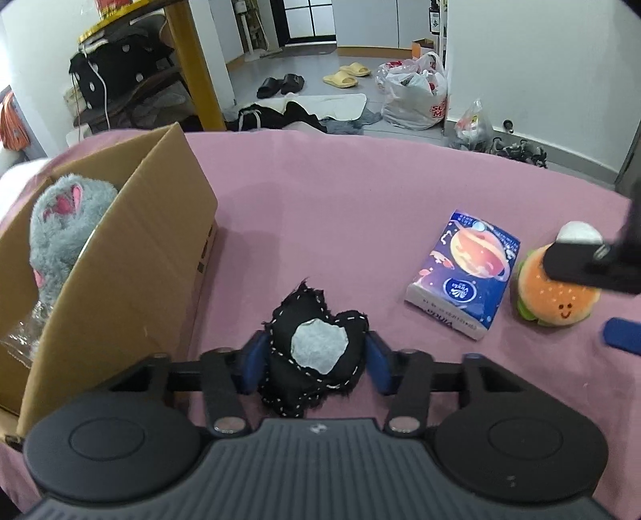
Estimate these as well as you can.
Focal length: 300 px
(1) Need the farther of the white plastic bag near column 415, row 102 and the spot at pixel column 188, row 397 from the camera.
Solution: The white plastic bag near column 415, row 102.
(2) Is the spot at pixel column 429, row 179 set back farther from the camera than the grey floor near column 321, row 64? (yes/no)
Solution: No.
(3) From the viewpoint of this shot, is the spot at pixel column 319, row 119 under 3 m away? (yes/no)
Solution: Yes.
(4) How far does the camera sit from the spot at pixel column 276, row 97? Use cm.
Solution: Approximately 145.4 cm.
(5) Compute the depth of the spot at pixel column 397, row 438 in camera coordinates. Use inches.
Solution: Approximately 2.3 in.
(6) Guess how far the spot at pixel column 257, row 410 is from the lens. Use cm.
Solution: Approximately 13.1 cm.
